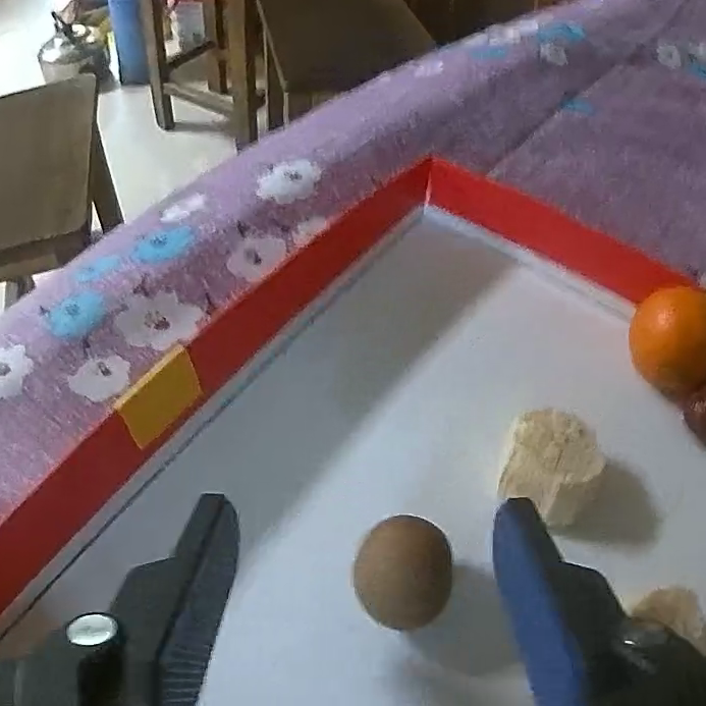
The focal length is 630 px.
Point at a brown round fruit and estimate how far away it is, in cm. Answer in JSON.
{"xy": [401, 564], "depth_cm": 13.5}
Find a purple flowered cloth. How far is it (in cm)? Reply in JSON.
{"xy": [622, 105], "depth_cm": 31.5}
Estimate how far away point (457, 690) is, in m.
0.134
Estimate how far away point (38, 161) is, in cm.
67.8
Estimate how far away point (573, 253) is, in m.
0.216
